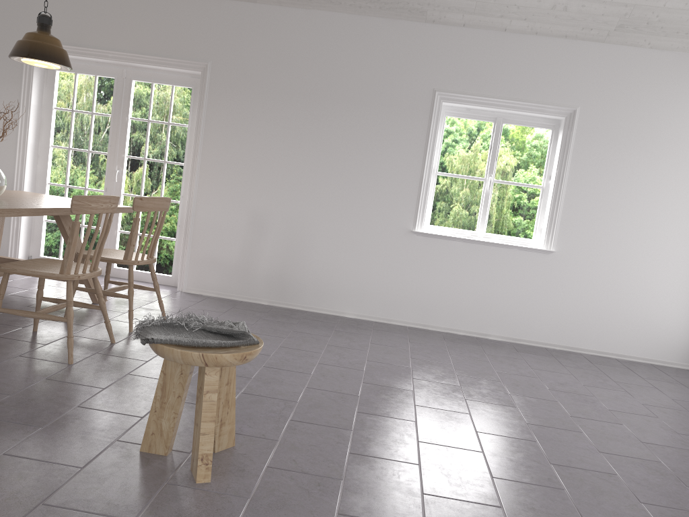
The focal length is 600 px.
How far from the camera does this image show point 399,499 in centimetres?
220

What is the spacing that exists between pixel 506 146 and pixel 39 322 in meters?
4.01

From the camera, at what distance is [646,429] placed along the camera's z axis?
3411mm

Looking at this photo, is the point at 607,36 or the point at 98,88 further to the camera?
the point at 98,88

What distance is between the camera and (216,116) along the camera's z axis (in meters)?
5.35

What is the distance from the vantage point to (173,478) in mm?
2130

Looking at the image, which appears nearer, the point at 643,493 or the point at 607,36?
the point at 643,493

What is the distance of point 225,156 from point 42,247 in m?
2.10

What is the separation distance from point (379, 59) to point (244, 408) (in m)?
3.46

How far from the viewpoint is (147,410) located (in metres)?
2.69

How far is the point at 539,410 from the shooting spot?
11.4 feet

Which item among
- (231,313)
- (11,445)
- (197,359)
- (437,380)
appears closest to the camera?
(197,359)

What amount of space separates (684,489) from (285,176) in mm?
3814

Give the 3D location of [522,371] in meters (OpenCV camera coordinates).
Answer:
(1.29, 0.82, 4.34)

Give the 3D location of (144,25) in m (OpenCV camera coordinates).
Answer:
(-1.79, -2.08, 5.34)

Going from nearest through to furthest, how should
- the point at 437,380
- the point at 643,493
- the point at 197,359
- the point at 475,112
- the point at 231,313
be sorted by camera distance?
the point at 197,359 < the point at 643,493 < the point at 437,380 < the point at 231,313 < the point at 475,112

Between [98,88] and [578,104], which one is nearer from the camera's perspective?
[578,104]

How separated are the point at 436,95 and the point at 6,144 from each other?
13.0 ft

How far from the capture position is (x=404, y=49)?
16.9 feet

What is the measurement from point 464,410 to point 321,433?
3.20 feet

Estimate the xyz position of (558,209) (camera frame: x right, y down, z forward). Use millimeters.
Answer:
(1851, -428, 5170)

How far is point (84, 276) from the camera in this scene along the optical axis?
3279mm

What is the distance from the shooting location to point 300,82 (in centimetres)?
526
